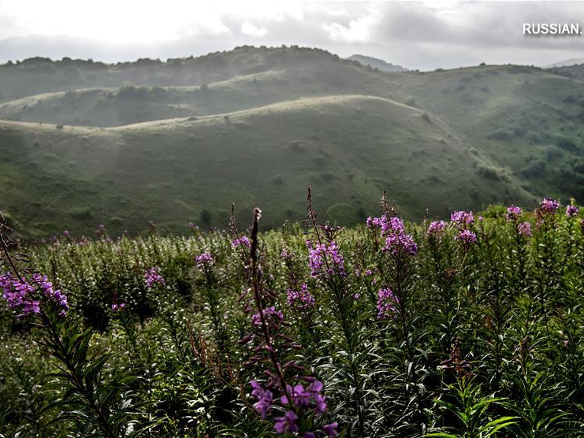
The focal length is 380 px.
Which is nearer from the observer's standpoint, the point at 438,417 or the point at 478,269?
the point at 438,417

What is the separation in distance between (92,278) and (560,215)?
1733cm

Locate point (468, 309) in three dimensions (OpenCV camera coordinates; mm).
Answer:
(2508, 1293, 5230)

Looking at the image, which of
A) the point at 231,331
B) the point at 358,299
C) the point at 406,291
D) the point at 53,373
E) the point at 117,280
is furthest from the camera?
the point at 117,280

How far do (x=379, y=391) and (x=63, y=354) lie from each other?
10.9ft

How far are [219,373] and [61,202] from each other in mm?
64492

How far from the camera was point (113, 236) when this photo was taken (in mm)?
54357

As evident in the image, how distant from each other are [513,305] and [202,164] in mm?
77997

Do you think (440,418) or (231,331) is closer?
(440,418)

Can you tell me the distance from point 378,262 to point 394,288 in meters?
1.47

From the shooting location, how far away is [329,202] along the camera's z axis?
73130 mm

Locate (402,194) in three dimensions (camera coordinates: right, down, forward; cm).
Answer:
(2338, -524, 7871)

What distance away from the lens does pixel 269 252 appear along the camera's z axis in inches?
518

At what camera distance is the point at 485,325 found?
16.3 ft

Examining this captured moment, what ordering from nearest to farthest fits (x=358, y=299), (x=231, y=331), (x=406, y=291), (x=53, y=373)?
1. (x=53, y=373)
2. (x=406, y=291)
3. (x=358, y=299)
4. (x=231, y=331)

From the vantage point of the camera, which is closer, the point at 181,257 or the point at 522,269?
the point at 522,269

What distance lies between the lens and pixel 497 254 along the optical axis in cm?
814

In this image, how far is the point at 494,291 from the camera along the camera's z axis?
7494 millimetres

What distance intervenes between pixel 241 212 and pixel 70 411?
64.7 m

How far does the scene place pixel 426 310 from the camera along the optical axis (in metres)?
5.92

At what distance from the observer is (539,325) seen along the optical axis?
15.9 ft

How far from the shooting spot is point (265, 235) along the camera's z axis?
2089 cm

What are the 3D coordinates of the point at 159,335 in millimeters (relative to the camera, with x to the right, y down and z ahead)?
(-2785, 2458, 8164)
